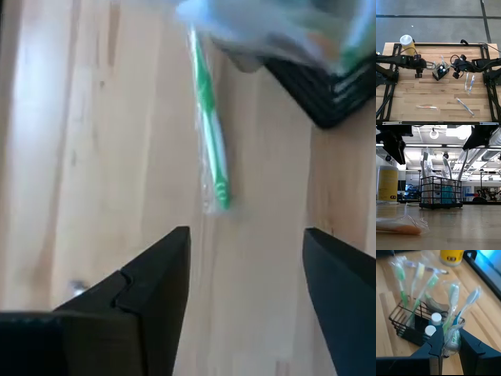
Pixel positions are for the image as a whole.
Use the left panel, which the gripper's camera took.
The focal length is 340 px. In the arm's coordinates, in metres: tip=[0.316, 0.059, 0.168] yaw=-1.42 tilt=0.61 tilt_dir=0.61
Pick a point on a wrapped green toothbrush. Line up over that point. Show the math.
Wrapped green toothbrush: at (212, 134)
Where the gripper would land: (292, 253)
Gap right in the picture ≈ -0.058 m
Gap up in the picture ≈ 0.095 m
Picture right, in the arm's axes = (cos(yaw), sin(yaw)) = (cos(-1.42), sin(-1.42)) = (0.150, -0.989)
Picture up, in the arm's axes = (-sin(yaw), cos(yaw)) = (0.989, 0.150)
Move = gap right × picture right + gap up × picture up = -0.058 × (0.150, -0.989) + 0.095 × (0.989, 0.150) = (0.085, 0.072) m
New position = tip + move = (0.316, 0.059) + (0.085, 0.072) = (0.401, 0.131) m
Length of the move = √(0.085² + 0.072²) = 0.111 m
Already lined up (within 0.02 m)? 0.111 ≥ 0.02, so no
